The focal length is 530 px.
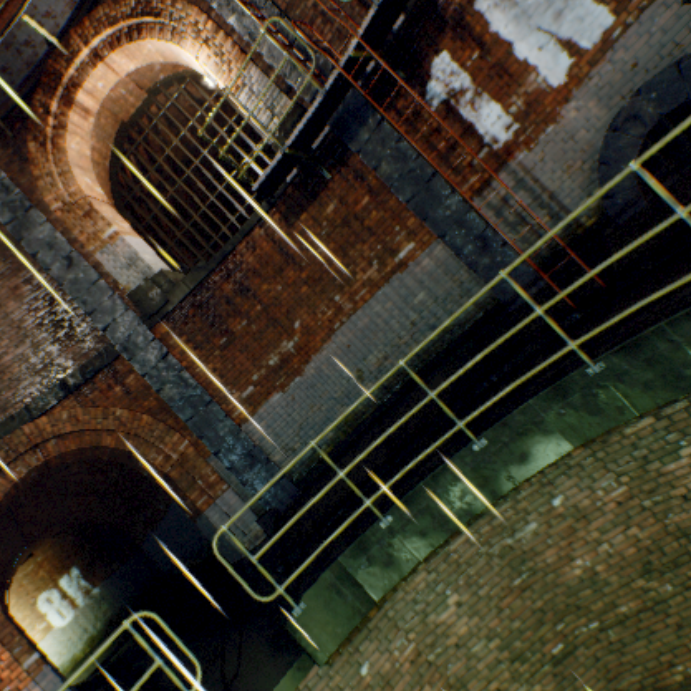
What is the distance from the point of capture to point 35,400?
870 cm

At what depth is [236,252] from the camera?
993 cm

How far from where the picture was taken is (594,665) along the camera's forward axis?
6473 mm

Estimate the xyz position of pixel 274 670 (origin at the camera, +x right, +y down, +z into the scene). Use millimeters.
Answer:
(-852, 3849, 5874)

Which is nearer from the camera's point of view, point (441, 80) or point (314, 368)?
point (441, 80)

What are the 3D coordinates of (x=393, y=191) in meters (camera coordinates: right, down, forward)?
(0.71, -2.45, 9.02)

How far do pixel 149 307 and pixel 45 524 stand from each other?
33.4 feet

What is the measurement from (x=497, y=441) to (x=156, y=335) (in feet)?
21.4

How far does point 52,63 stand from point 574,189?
9492 mm

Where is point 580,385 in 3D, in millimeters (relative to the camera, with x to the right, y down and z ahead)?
(2313, 436, 5588)

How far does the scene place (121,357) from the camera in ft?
31.2

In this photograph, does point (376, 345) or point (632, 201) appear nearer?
point (632, 201)

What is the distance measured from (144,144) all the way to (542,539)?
11938mm

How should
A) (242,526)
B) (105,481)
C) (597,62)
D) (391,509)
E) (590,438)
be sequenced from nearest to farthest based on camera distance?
(590,438), (391,509), (597,62), (242,526), (105,481)

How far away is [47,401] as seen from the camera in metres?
8.76

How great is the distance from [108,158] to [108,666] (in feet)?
49.0

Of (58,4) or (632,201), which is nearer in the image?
(632,201)

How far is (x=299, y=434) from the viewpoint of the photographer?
9.72 m

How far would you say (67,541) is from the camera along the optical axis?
773 inches

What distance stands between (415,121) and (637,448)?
18.8ft

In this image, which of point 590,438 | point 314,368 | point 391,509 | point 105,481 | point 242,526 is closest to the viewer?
point 590,438

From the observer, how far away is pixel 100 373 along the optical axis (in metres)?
9.33

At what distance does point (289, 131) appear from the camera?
30.5 feet
